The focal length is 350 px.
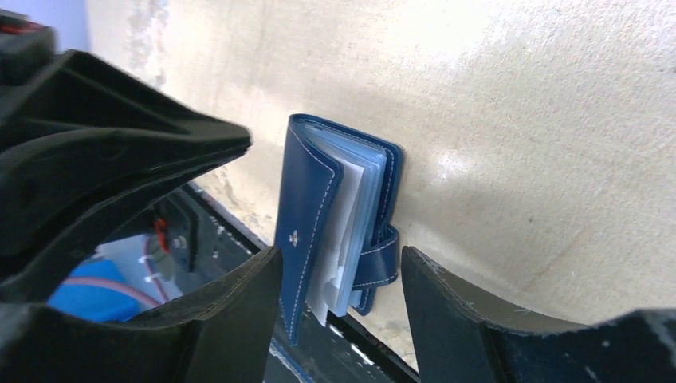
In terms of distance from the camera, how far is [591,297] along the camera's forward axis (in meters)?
0.127

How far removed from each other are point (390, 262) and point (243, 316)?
101mm

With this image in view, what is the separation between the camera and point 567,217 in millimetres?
127

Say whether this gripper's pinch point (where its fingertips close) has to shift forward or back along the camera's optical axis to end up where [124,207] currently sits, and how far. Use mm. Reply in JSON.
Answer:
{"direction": "back", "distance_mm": 24}

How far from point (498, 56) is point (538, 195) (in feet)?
0.183

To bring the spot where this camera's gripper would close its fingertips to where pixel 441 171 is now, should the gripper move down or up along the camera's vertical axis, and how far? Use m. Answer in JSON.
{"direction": "up", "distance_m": 0.038}

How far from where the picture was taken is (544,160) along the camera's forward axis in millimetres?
129

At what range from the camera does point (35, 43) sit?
0.372ft

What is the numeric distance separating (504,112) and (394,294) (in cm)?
11.0

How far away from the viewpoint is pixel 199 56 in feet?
0.923

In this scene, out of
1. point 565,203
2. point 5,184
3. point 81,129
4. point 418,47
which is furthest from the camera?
point 418,47

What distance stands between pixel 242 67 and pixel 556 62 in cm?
19.8

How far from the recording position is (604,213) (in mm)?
119

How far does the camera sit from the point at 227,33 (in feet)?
0.815

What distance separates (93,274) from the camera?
1.829ft

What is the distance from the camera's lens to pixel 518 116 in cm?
13.2

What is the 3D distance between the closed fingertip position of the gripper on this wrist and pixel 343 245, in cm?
2.1

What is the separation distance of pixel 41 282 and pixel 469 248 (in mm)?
154

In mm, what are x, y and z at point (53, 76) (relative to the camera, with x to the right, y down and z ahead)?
(-99, -41, 117)

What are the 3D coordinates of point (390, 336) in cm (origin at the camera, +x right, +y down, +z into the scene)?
(2.7, 8.1, 20.1)

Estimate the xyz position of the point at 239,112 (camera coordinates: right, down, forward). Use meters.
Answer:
(-0.078, -0.063, 0.258)

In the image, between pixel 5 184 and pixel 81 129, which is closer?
pixel 5 184

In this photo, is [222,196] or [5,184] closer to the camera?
[5,184]

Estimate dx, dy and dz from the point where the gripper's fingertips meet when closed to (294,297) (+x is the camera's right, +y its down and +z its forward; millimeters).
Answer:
(-23, 24, 23)

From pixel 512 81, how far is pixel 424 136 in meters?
0.043

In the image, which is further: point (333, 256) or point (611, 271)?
point (333, 256)

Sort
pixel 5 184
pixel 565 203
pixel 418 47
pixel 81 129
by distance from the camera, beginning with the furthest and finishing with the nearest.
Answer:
1. pixel 418 47
2. pixel 565 203
3. pixel 81 129
4. pixel 5 184
